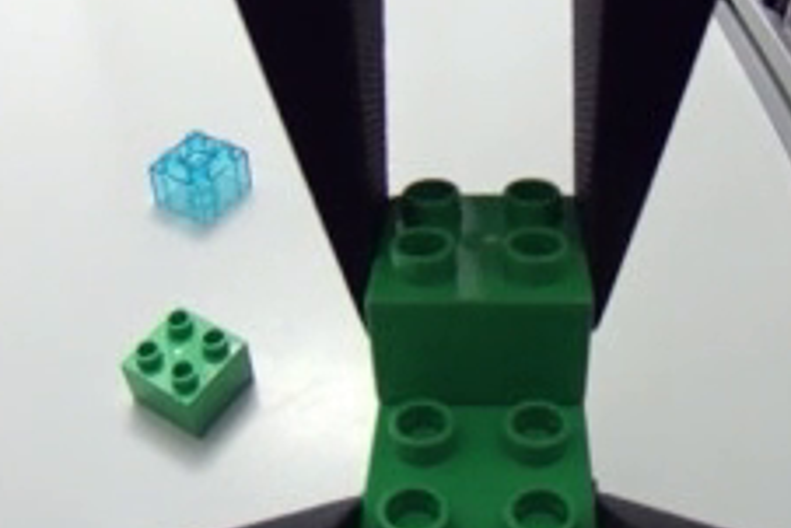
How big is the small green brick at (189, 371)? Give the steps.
Actual size ≈ 3.6 cm
Edges: (148, 334), (229, 407)
Size in pixels = sqrt((229 - 148)^2 + (407 - 334)^2) = 109 px
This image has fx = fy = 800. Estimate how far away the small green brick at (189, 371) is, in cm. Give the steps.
Distance from the camera = focal length * actual size / size in pixels = 800 * 3.6 / 109 = 26.4 cm
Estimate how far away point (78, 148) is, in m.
0.354
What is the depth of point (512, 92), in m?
0.408
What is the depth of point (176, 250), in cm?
31.0
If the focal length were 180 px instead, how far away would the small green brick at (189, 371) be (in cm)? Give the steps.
Distance from the camera = focal length * actual size / size in pixels = 180 * 3.6 / 109 = 5.9 cm
